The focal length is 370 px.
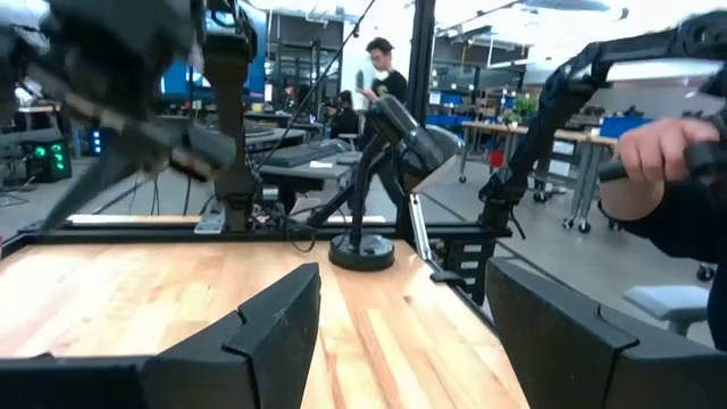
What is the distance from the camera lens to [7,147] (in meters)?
3.627

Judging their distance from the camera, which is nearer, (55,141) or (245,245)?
(245,245)

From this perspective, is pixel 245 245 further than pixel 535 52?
No

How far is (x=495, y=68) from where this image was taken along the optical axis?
5.267 meters

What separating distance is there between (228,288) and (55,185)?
14.980 ft

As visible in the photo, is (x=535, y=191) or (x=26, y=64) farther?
(x=535, y=191)

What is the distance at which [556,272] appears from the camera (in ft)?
8.717

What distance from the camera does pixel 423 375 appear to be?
1.330 feet

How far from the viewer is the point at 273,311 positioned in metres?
0.073

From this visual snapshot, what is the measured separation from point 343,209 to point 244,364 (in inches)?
29.45

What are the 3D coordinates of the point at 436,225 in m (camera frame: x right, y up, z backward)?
(0.169, -0.041, -0.886)

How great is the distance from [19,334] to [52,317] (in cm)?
3.7

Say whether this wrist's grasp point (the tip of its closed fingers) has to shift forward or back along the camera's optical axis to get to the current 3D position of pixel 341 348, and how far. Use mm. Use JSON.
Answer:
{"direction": "forward", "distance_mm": 332}

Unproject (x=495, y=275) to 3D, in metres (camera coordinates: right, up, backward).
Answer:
(0.035, -0.018, -0.099)

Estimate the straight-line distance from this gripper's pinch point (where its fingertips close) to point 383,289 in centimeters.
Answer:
49.7

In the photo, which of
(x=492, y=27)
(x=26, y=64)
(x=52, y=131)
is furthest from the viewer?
(x=492, y=27)

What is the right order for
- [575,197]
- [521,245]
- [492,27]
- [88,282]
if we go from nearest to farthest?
[88,282], [521,245], [575,197], [492,27]

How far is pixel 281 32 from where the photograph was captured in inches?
202.67

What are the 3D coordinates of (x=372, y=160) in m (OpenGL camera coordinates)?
(0.010, 0.088, -0.681)

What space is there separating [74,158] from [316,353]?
5.583 meters

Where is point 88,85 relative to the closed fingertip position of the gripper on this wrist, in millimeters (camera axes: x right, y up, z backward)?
(-171, 90, -101)

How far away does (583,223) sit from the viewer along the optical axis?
362.2cm

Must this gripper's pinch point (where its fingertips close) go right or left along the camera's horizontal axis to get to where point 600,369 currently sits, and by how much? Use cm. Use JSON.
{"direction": "right", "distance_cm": 2.9}

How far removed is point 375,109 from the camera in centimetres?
59.3

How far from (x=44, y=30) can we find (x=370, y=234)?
650 millimetres

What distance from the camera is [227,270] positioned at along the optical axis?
0.617 metres

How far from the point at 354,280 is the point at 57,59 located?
48.7 centimetres
